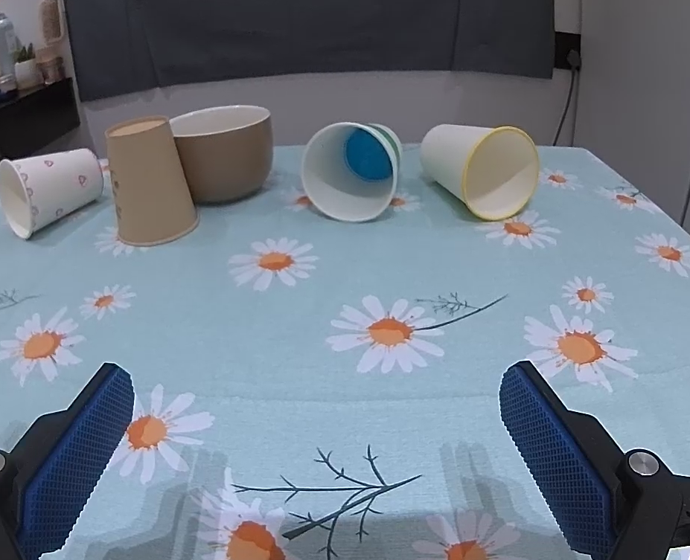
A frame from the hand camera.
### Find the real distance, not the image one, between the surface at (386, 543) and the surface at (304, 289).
0.163 meters.

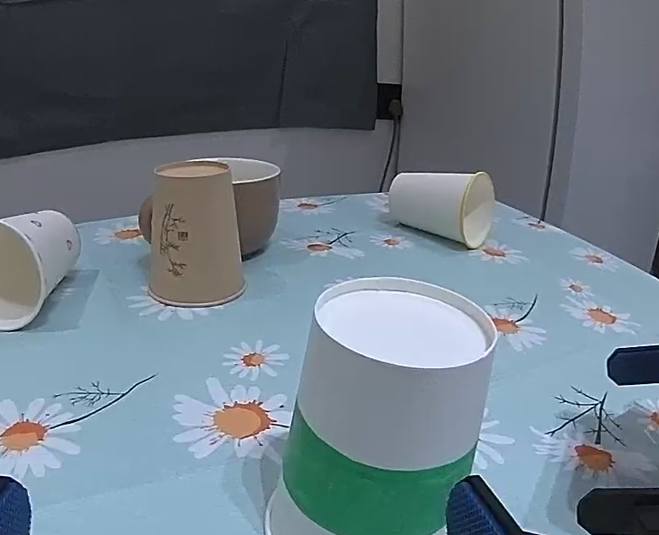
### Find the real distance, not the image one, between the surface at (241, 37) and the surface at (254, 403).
0.923 meters.

